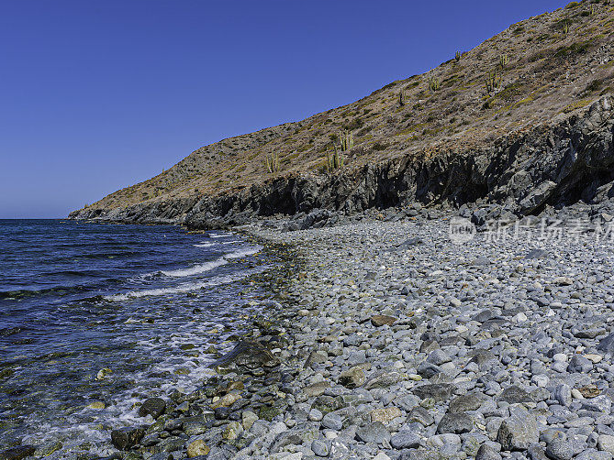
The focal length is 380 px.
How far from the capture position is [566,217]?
19.5 meters

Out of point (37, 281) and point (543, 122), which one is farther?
point (543, 122)

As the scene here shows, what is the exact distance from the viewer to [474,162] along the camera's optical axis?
107ft

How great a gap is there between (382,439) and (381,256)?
14021 millimetres

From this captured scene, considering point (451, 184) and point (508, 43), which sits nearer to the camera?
point (451, 184)

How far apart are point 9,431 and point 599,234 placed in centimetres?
1935

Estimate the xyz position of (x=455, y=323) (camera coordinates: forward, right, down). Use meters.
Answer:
(8.82, 3.32, 2.08)

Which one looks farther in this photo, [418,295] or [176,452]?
[418,295]

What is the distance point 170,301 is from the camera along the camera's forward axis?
577 inches

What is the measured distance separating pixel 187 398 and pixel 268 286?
9292 millimetres

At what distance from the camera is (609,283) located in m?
9.35

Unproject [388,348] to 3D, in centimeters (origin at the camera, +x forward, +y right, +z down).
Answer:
(827, 172, 252)

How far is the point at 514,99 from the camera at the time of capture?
48740 mm

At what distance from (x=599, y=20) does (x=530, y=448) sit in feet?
258

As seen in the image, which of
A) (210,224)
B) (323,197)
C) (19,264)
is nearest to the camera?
(19,264)

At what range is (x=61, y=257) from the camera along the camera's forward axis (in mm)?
28004

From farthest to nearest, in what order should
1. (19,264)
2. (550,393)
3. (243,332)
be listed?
(19,264)
(243,332)
(550,393)

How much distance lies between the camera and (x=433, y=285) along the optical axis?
12.0 metres

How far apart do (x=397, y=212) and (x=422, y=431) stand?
32.7 m

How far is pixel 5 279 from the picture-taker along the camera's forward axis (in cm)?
1950

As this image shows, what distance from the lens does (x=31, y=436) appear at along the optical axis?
592 centimetres

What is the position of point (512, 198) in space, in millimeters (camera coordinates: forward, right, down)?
(26478, 13660, -2120)

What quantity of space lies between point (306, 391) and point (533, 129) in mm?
29483
